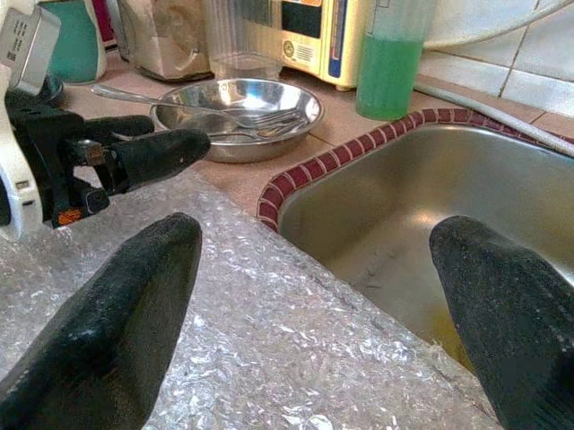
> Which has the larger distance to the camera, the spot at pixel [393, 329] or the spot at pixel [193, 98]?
The spot at pixel [193, 98]
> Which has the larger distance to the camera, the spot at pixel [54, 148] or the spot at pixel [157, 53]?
The spot at pixel [157, 53]
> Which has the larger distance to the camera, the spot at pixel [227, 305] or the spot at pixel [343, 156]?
The spot at pixel [343, 156]
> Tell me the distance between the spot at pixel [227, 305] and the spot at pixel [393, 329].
7.7 cm
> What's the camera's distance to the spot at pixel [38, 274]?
19.2 cm
